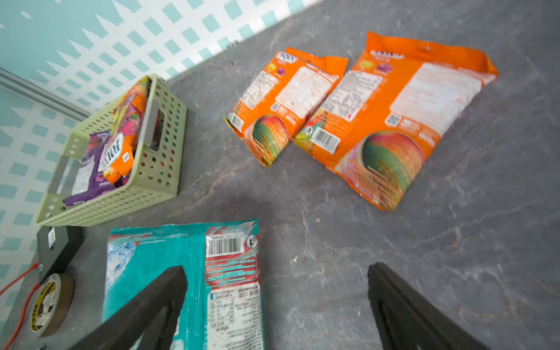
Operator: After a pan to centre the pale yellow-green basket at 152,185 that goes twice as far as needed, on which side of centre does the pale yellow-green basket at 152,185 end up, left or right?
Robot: Right
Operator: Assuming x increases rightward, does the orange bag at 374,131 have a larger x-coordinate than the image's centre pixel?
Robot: Yes
